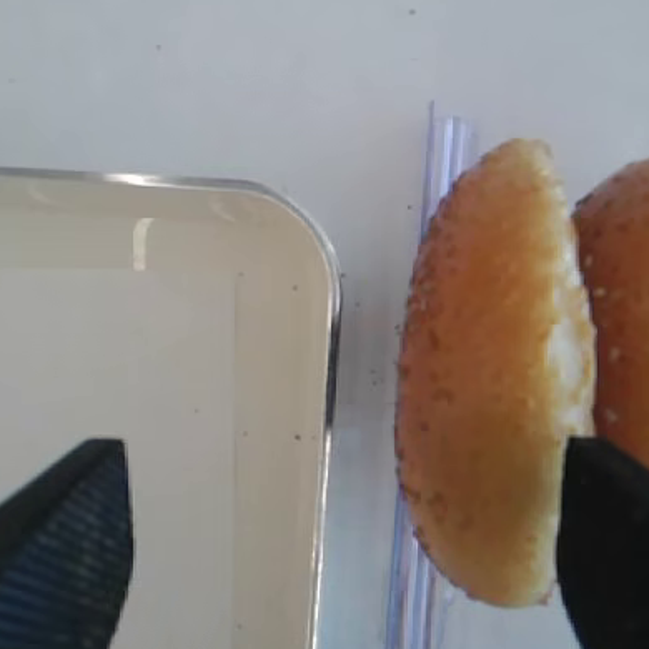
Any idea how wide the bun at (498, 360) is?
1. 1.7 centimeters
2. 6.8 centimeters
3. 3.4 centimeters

3.

